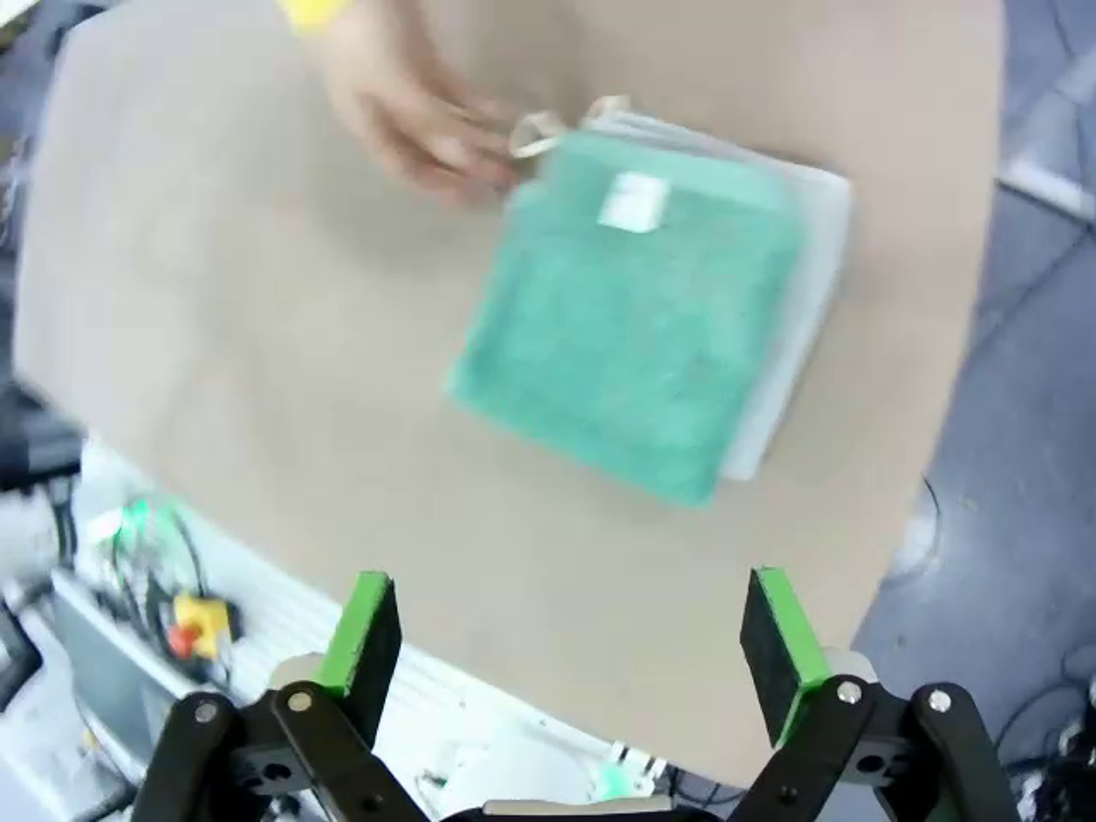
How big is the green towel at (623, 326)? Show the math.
Actual span: about 18.0 cm
Edges: (580, 458), (681, 154)
Span in pixels = sqrt((681 - 580)^2 + (458 - 154)^2) = 320 px
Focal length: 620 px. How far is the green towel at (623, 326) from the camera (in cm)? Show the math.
Depth = focal length * actual span / span in pixels = 620 * 18.0 / 320 = 34.9 cm
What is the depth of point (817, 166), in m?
0.340
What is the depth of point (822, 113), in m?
0.333
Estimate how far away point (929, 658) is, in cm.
111.2
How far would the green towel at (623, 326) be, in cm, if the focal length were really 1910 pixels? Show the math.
Depth = focal length * actual span / span in pixels = 1910 * 18.0 / 320 = 107.4 cm
